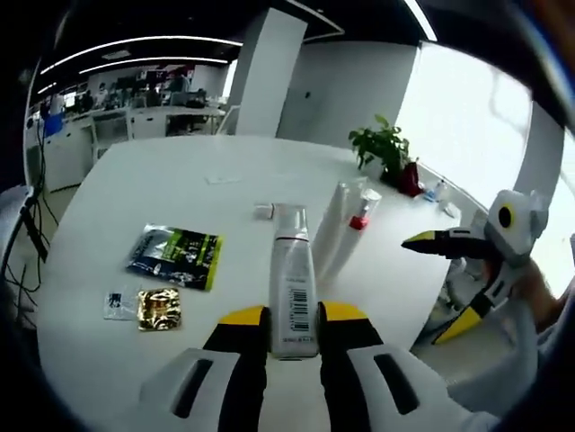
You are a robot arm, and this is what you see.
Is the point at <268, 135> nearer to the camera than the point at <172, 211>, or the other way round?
the point at <172, 211>
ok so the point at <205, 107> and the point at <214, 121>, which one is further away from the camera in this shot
the point at <214, 121>
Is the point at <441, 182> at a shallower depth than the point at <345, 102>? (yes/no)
yes
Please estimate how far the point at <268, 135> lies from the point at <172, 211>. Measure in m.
2.9 meters
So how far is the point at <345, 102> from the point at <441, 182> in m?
2.1 meters
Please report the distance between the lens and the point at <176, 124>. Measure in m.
2.5 meters
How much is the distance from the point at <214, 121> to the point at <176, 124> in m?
0.7 meters
